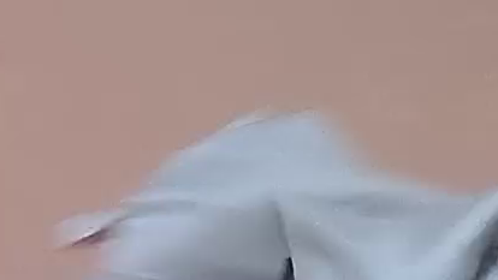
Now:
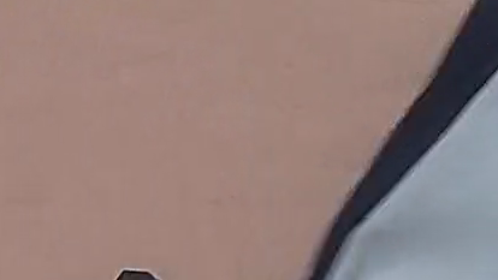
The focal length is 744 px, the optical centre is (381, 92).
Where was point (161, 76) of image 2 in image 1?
out of view
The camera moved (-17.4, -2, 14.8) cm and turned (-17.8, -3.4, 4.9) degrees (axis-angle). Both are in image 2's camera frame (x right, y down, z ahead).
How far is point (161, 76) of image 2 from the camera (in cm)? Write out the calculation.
Match in image 1: out of view, so can't triangulate
Depth by eye ≈ 18.6 cm
